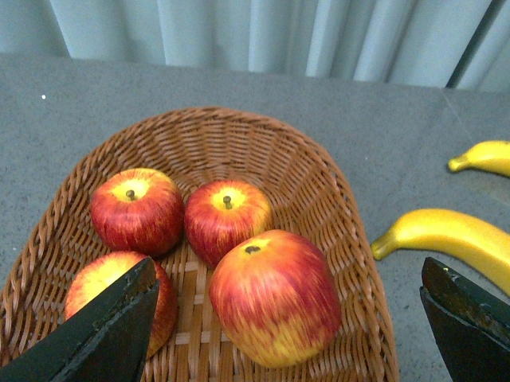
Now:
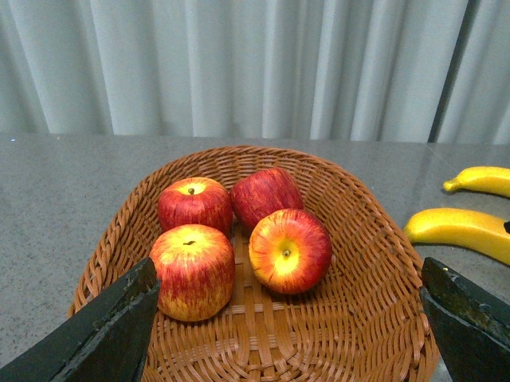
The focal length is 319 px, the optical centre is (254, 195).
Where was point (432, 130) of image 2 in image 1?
[454, 72]
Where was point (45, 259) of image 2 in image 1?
out of view
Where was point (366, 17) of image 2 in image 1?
out of view
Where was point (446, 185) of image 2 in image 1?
[453, 163]
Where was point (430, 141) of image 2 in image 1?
[449, 85]
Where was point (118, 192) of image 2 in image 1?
[67, 151]
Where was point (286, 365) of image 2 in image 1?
out of view
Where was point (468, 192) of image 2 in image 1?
[476, 171]
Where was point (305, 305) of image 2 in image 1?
hidden
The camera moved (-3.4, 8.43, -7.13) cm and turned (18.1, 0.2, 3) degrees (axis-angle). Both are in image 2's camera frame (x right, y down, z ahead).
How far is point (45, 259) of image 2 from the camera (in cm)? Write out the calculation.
Match in image 1: out of view, so can't triangulate
Estimated depth ≈ 32.3 cm
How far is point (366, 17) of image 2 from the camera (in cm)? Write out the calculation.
Match in image 1: out of view, so can't triangulate
Estimated depth ≈ 55.8 cm
